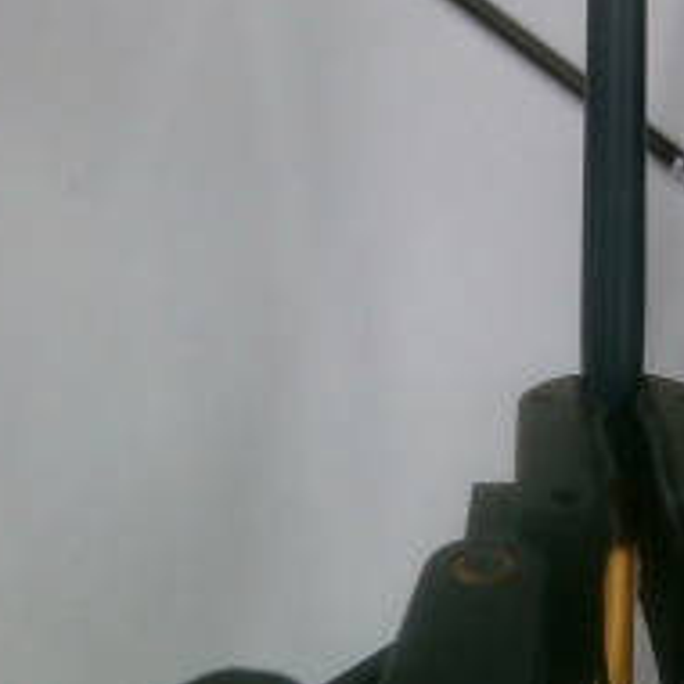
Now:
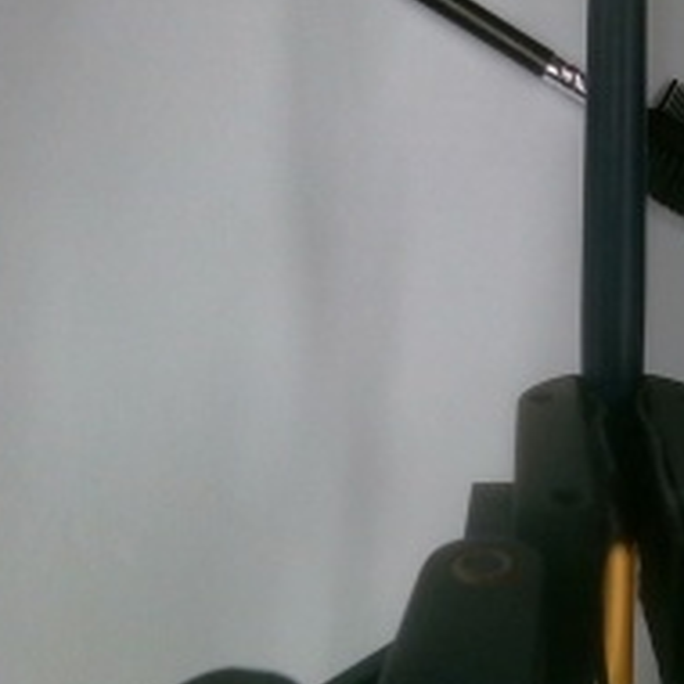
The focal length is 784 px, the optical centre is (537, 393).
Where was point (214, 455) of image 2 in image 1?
[340, 437]
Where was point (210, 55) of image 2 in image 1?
[402, 111]
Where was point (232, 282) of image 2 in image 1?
[385, 291]
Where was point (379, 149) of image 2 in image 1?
[526, 202]
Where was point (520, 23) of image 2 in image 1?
[653, 122]
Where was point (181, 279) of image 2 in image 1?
[343, 282]
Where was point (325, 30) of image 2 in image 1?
[497, 105]
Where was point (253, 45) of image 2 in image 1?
[438, 108]
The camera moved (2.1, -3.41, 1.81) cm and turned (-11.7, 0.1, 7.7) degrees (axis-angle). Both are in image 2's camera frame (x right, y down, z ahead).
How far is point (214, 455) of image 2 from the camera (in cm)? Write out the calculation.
In image 1: (340, 437)
Lens distortion: small
Corrected for the turn = (340, 437) rotated by (11.7, -0.1, -7.7) degrees = (334, 303)
Shift in y = 303 - 455 = -152 px
Pixels from centre = 303 - 393 = -90 px
Depth = (focal length * move down - pixels from centre * move ahead) / shift = (784 * (-3.41) - (-90) * 1.81) / (-152) = (-2673.44 - (-162.9)) / (-152) = -2510.54 / (-152) = 16.5 cm
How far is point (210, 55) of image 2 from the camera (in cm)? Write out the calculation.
In image 1: (402, 111)
Lens distortion: small
Corrected for the turn = (402, 111) rotated by (11.7, -0.1, -7.7) degrees = (335, -63)
Shift in x = 335 - 210 = 125 px
Pixels from centre = 335 - 537 = -202 px
Depth = (focal length * move right - pixels from centre * move ahead) / shift = (784 * 2.1 - (-202) * 1.81) / 125 = (1646.4 - (-365.62)) / 125 = 2012.02 / 125 = 16.1 cm
